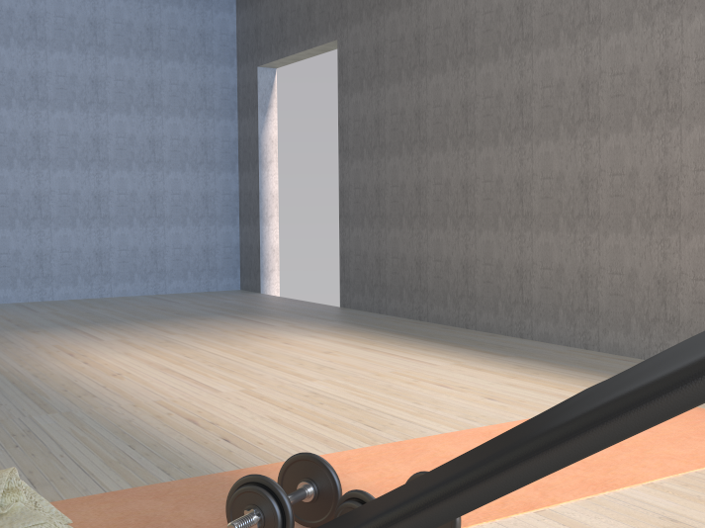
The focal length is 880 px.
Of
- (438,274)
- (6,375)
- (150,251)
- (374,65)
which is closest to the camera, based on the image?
(6,375)

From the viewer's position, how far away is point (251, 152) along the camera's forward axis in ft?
26.6

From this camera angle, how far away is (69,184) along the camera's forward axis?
7.56 metres

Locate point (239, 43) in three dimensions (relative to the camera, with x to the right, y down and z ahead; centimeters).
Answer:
(-106, -208, 823)

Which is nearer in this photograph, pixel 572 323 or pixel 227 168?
pixel 572 323

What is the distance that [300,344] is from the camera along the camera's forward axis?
490 cm

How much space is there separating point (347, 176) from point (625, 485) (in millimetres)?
4554

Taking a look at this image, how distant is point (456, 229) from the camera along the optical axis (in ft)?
18.1

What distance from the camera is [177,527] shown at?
207cm

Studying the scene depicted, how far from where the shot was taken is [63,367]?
14.0 feet

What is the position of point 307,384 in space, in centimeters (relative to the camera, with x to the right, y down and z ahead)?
(-20, 52, 378)

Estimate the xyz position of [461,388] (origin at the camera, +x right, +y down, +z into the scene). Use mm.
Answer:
(454, 518, 3659)

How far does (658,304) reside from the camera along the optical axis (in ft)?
13.8

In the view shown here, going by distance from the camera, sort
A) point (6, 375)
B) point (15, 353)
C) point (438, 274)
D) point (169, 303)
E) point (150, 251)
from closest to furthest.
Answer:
1. point (6, 375)
2. point (15, 353)
3. point (438, 274)
4. point (169, 303)
5. point (150, 251)

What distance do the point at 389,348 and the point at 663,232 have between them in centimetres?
153

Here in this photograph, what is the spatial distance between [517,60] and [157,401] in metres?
2.86

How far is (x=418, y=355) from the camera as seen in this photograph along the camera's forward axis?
14.7 ft

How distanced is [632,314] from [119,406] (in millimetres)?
2503

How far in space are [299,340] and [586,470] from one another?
2757 mm

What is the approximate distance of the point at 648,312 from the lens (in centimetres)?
426

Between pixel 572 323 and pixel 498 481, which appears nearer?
pixel 498 481

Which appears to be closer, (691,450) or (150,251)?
(691,450)

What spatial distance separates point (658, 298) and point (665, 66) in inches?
43.3
